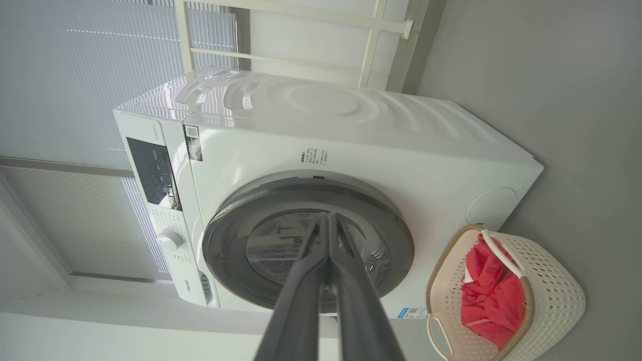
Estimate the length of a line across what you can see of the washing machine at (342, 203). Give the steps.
Actual span ≈ 79.1 cm
Edge pixels: (136, 176), (500, 225)
Span in pixels = √((500 − 136)² + (225 − 176)²) = 367 px
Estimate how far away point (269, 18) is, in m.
1.166
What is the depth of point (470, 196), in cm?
50.5
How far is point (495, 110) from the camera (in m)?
0.656
